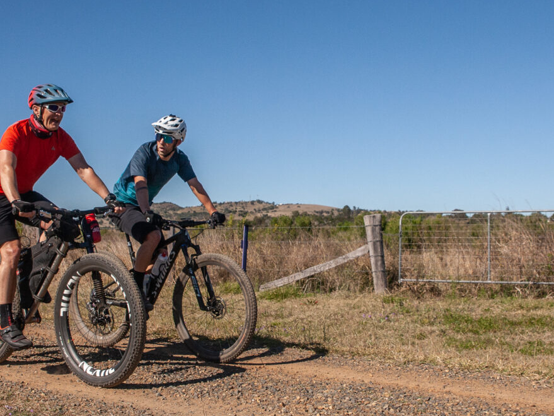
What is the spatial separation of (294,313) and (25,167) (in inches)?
181

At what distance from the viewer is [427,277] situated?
10523 millimetres

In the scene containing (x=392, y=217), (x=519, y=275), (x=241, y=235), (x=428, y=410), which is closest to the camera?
(x=428, y=410)

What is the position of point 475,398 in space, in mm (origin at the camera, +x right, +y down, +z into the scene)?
(1475, 1415, 4185)

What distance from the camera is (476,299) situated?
9715mm

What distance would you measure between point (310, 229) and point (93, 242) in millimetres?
7565

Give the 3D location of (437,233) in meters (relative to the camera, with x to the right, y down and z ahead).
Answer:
(3.32, 0.53, 11.76)

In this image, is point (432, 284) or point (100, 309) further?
point (432, 284)

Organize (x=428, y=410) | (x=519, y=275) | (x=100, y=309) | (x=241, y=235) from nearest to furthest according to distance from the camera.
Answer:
(x=428, y=410), (x=100, y=309), (x=519, y=275), (x=241, y=235)

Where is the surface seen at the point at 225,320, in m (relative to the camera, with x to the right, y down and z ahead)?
(-0.50, 1.11, 5.55)

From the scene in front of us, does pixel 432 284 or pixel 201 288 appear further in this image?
pixel 432 284

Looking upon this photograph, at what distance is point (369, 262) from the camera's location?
10.9 meters

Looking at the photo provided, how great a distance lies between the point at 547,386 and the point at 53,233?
4360 mm

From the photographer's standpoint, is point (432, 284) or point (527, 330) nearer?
point (527, 330)

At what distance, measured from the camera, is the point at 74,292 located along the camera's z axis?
16.3ft

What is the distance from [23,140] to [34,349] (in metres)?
2.29

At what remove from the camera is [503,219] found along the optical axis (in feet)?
35.5

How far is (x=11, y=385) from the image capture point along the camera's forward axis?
4.57 meters

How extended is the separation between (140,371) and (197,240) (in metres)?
7.92

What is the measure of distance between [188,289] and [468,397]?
274cm

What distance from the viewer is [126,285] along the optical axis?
4423 mm

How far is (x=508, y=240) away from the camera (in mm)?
10560

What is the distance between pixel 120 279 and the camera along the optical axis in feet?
14.8
